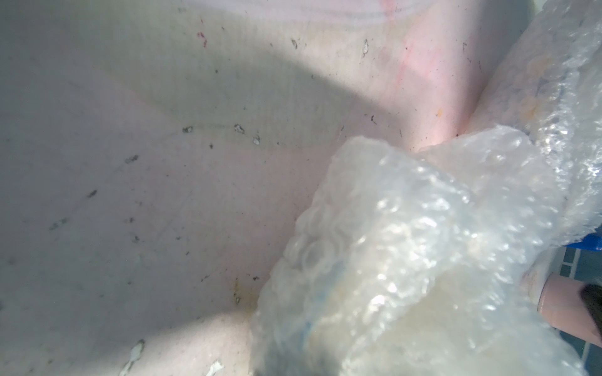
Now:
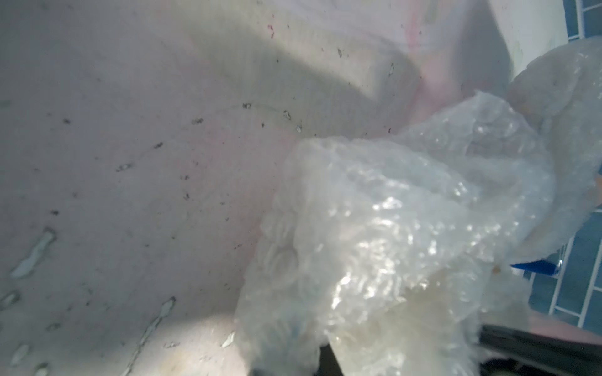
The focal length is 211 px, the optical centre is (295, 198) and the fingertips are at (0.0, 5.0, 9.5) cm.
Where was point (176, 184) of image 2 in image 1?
[122, 228]
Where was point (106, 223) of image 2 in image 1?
[51, 282]
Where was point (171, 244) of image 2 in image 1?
[128, 290]
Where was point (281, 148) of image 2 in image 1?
[238, 166]
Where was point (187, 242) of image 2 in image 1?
[146, 284]
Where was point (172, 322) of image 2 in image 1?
[145, 363]
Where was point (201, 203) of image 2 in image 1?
[153, 243]
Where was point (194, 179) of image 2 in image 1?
[141, 219]
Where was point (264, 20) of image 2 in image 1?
[191, 29]
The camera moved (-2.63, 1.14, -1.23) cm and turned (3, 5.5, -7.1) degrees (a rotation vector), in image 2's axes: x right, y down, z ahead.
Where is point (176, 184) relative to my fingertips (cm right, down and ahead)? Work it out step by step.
Match in image 1: (122, 228)
Lens distortion: small
Without the rotation = (122, 228) rotated by (-3, -5.5, 7.1) degrees = (80, 217)
Parallax in x = 80 − 176 = -96 px
Pixels from centre = 80 − 295 = -215 px
Depth = (focal length × move right − pixels from centre × move ahead) / parallax = (211 × (-2.63) − (-215) × (-1.23)) / (-96) = (-554.93 − 264.45) / (-96) = -819.38 / (-96) = 8.5 cm
Right of the camera = (x − centre x) × depth / focal length = (176 − 295) × 8.5 / 211 = -4.8 cm
Down from the camera = (y − centre y) × depth / focal length = (184 − 198) × 8.5 / 211 = -0.6 cm
Offset = (right, down, depth) − fingertips = (-4.8, -0.6, 8.5) − (0.0, 5.0, 9.5) = (-4.8, -5.6, -1.0) cm
Between the fingers? no
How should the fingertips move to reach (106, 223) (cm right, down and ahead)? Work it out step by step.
Match in image 1: (51, 282)
Lens distortion: small
Without the rotation = (51, 282) rotated by (-3, -5.5, 7.1) degrees = (-20, 270)
Parallax in x = -20 − 106 = -126 px
Pixels from centre = -20 − 295 = -315 px
Depth = (focal length × move right − pixels from centre × move ahead) / parallax = (211 × (-2.63) − (-315) × (-1.23)) / (-126) = (-554.93 − 387.45) / (-126) = -942.38 / (-126) = 7.5 cm
Right of the camera = (x − centre x) × depth / focal length = (106 − 295) × 7.5 / 211 = -6.7 cm
Down from the camera = (y − centre y) × depth / focal length = (223 − 198) × 7.5 / 211 = 0.9 cm
Offset = (right, down, depth) − fingertips = (-6.7, 0.9, 7.5) − (0.0, 5.0, 9.5) = (-6.7, -4.1, -2.0) cm
Between the fingers? no
